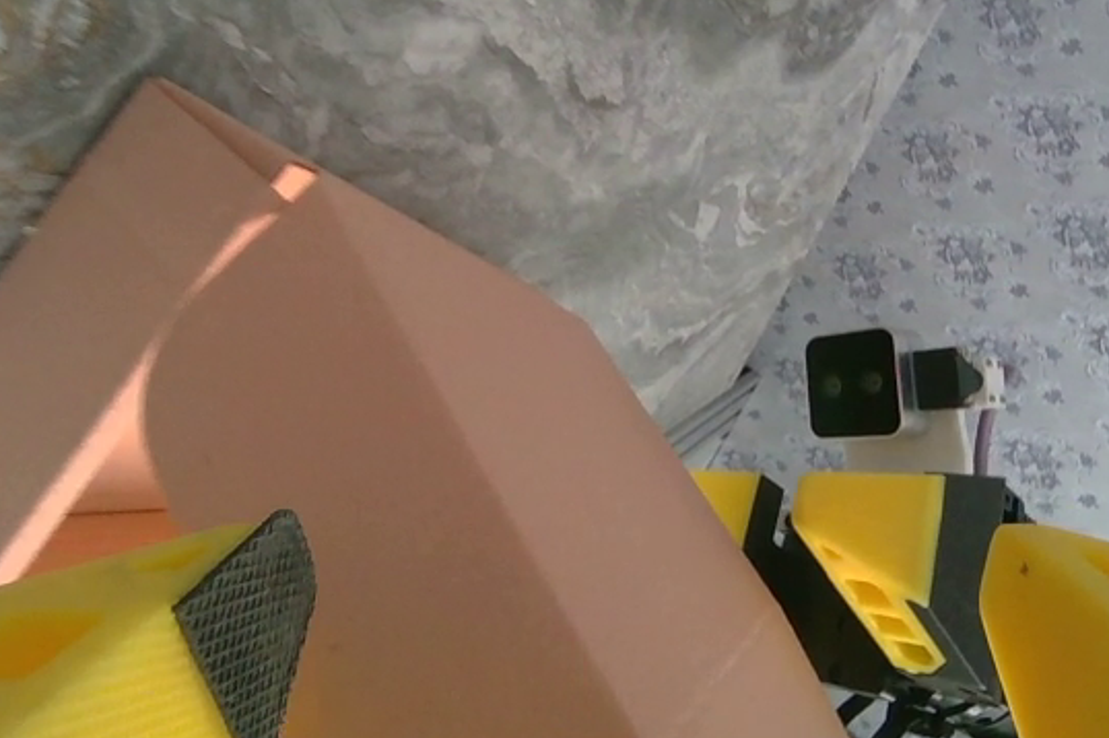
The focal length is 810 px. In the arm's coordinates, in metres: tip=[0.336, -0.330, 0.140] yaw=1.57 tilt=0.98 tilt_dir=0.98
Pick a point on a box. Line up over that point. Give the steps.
Box: pixel (429, 448)
Spot straight below the gripper: (178, 185)
Error right in the picture ≈ -0.003 m
Error up in the picture ≈ -0.012 m
Picture right, in the arm's axes = (cos(yaw), sin(yaw)) = (cos(1.57), sin(1.57)) = (0.001, 1.000)
Picture up, in the arm's axes = (-sin(yaw), cos(yaw)) = (-1.000, 0.001)
Move = error right × picture right + error up × picture up = -0.003 × (0.001, 1.000) + (-0.012) × (-1.000, 0.001) = (0.012, -0.003) m
Goal = tip + move = (0.336, -0.330) + (0.012, -0.003) = (0.348, -0.333) m
Length of the move = √(0.012² + (-0.003)²) = 0.012 m
Lined up already (within 0.02 m)? 0.012 < 0.02, so yes
